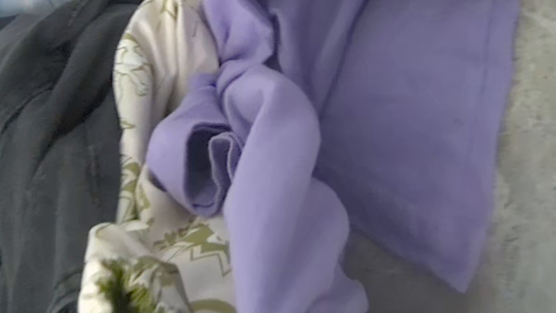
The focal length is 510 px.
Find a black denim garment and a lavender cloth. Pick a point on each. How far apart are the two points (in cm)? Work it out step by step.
Black denim garment: at (14, 108), depth ≈ 26.4 cm
Lavender cloth: at (345, 114), depth ≈ 21.8 cm
Gap in the image plane ≈ 16.1 cm
Depth gap = 26.4 − 21.8 = 4.6 cm
Straight-line distance = √(gap in the image plane² + depth gap²) = √(16.1² + 4.6²) = 16.7 cm
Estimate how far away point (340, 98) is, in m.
0.220
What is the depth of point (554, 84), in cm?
16.3
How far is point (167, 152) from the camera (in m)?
0.199
